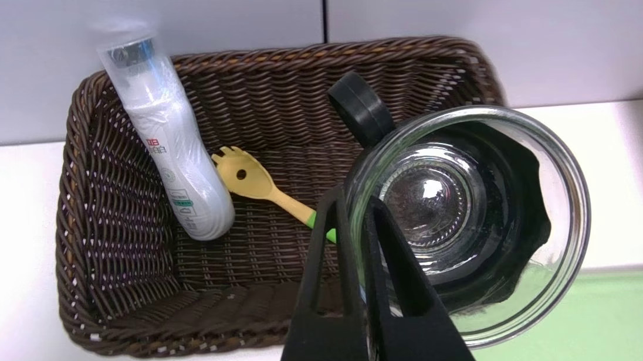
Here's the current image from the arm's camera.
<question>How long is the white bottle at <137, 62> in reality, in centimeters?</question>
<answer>14.7 centimeters or so.</answer>
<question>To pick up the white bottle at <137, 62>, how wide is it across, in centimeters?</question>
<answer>3.7 centimeters, roughly.</answer>
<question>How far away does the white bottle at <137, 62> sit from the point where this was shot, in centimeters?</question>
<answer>23.9 centimeters.</answer>
